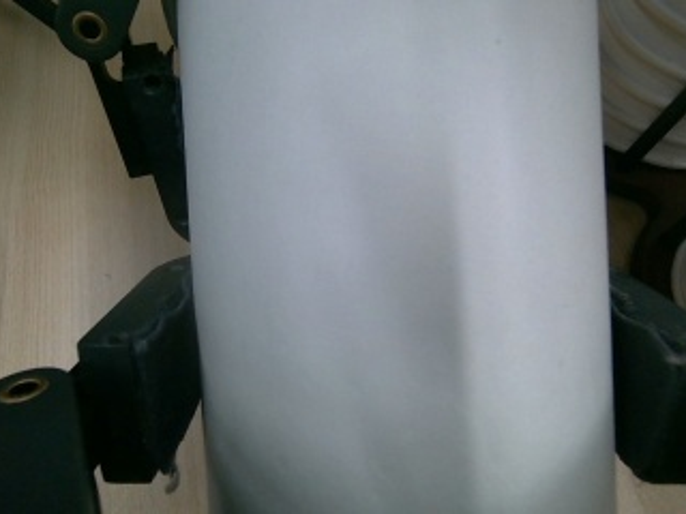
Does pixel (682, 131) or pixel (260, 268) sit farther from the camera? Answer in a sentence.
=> Seen from the camera, of pixel (682, 131) and pixel (260, 268) the further one is pixel (682, 131).
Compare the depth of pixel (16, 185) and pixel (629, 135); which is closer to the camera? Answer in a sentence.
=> Of the two, pixel (16, 185) and pixel (629, 135), the one nearest the camera is pixel (629, 135).
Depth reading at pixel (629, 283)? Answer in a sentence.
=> Pixel (629, 283) is at a depth of 8.2 cm.
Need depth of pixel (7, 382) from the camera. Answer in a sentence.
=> The photo places pixel (7, 382) at a depth of 6.4 cm.
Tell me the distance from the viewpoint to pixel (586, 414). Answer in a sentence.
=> The camera is separated from pixel (586, 414) by 6.5 cm.
